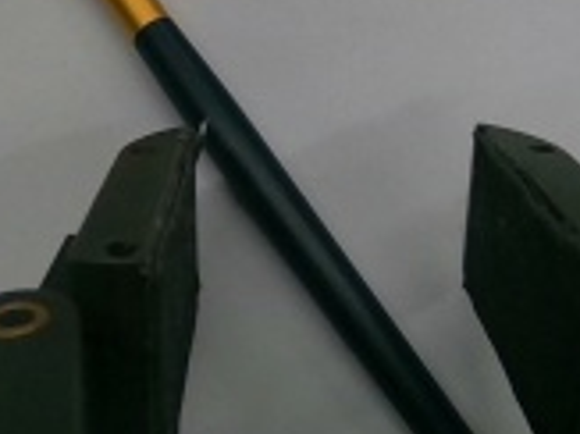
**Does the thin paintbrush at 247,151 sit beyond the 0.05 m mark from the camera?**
yep

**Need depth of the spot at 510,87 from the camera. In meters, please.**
0.127 m

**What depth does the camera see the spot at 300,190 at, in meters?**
0.119 m

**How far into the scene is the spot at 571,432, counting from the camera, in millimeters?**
76 mm

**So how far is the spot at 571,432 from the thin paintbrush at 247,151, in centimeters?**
6.0 cm

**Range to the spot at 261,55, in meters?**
0.126 m

